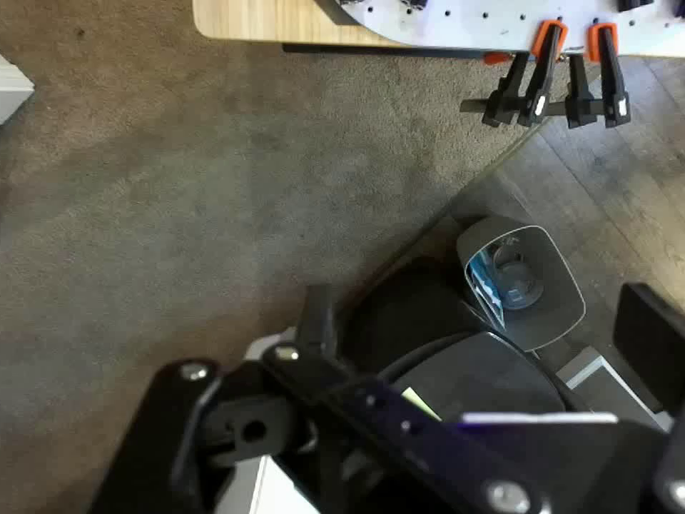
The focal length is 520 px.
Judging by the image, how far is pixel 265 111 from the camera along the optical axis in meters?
1.249

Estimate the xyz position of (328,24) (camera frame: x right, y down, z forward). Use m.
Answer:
(-0.013, -0.230, 0.521)

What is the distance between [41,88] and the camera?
4.086 feet

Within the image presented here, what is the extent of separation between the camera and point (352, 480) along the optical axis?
0.329ft

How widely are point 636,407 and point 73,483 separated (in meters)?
1.516

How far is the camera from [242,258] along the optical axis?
1346 millimetres

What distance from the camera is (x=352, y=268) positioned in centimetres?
134.6

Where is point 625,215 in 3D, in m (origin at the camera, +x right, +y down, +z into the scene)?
(0.691, -0.102, 1.234)

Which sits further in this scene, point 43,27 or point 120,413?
point 120,413

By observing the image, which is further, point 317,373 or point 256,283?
point 256,283

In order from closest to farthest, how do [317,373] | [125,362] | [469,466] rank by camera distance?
[469,466], [317,373], [125,362]

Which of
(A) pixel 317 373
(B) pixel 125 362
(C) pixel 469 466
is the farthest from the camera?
(B) pixel 125 362

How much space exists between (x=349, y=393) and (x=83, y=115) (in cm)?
135.5

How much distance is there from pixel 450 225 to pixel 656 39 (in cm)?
82.4

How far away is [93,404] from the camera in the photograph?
1473 mm

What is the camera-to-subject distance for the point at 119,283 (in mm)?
1369

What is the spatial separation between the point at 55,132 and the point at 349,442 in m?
1.395

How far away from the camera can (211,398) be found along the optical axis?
10.3 cm

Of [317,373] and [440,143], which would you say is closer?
[317,373]

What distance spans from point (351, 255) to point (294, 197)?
204 millimetres

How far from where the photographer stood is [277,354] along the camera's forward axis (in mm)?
116

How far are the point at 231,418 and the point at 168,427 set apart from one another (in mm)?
18

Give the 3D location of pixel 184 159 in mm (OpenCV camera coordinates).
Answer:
(-376, -233, 1283)
